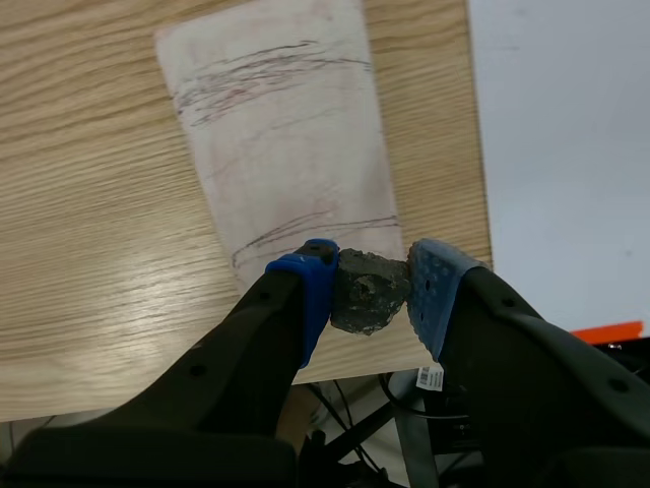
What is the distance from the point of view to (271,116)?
0.121 meters

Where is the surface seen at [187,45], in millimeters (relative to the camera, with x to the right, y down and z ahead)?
(-41, -60, 115)

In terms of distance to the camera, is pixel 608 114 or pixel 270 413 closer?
pixel 270 413

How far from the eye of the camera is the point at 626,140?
0.415 ft

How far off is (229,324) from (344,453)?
99.3 centimetres

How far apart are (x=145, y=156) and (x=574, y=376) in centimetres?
14.1

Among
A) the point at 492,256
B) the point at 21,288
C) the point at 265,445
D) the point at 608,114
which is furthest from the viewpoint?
the point at 21,288

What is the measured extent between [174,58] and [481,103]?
0.095 m

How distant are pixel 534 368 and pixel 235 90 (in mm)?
106

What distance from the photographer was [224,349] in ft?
0.249

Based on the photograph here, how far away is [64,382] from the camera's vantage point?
7.55 inches

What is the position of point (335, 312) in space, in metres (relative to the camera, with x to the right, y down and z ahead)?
(0.002, 0.020, 0.130)

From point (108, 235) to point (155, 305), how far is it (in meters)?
0.035

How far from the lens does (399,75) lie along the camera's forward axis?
0.407 ft

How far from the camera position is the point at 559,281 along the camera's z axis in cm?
14.9

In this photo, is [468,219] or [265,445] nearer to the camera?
[265,445]

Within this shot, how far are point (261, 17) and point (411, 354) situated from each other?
13.5 centimetres

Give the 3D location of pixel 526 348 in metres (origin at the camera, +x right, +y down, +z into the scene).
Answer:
(0.039, 0.019, 0.079)

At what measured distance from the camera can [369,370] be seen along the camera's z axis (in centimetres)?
17.5

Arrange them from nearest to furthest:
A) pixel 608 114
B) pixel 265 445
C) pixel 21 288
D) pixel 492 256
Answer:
pixel 265 445 < pixel 608 114 < pixel 492 256 < pixel 21 288

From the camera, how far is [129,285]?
0.165 meters

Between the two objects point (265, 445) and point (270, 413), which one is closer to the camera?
point (265, 445)

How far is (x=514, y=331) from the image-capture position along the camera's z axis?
3.22 inches
